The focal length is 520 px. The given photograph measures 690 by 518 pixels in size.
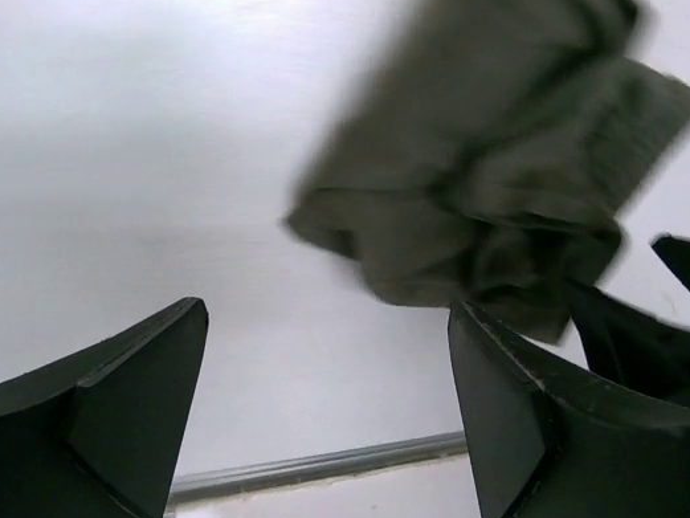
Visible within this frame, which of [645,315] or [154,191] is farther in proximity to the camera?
[154,191]

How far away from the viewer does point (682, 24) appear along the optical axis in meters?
0.42

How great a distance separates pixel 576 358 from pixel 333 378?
27.2 cm

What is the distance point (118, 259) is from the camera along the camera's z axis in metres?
0.34

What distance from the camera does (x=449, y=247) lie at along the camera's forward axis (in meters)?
0.36

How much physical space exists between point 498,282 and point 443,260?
4.2cm

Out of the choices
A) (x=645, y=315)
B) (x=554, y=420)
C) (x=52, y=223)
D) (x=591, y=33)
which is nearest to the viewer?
(x=554, y=420)

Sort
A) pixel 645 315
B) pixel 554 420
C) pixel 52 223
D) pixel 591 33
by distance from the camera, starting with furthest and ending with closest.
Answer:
pixel 52 223, pixel 591 33, pixel 645 315, pixel 554 420

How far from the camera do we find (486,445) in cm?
11.0

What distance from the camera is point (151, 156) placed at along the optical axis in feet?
1.05

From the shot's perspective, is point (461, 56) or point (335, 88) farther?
point (335, 88)

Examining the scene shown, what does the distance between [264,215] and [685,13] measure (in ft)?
1.23

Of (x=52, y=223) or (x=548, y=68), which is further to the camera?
(x=52, y=223)

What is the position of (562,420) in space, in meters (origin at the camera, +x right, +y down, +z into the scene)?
(0.030, 0.022, 0.072)

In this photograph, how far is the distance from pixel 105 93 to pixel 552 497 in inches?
12.15

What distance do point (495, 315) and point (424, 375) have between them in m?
0.13

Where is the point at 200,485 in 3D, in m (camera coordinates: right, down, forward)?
(-0.124, 0.195, 0.448)

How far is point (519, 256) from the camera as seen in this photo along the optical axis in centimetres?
35.6

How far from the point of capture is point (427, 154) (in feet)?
1.10

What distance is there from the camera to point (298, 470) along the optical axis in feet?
1.57

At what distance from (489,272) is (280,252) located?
14.9 cm

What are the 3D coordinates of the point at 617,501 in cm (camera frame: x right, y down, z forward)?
(3.1, 2.8, 5.9)

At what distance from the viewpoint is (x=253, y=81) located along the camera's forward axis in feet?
1.06
